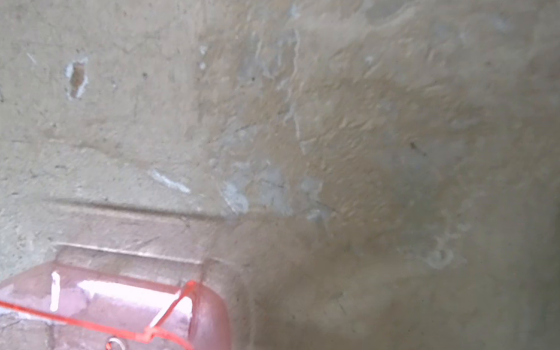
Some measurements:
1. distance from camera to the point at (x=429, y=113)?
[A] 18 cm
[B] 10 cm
B
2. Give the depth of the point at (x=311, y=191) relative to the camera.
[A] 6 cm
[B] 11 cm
B
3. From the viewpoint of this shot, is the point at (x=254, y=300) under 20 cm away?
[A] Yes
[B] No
A
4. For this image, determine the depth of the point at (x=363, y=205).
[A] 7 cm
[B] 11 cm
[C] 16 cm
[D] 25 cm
B
